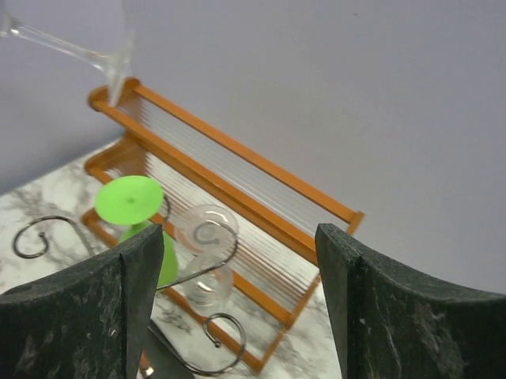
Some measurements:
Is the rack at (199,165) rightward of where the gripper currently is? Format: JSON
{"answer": false}
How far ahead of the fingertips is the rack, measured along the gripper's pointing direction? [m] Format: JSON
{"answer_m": 0.252}
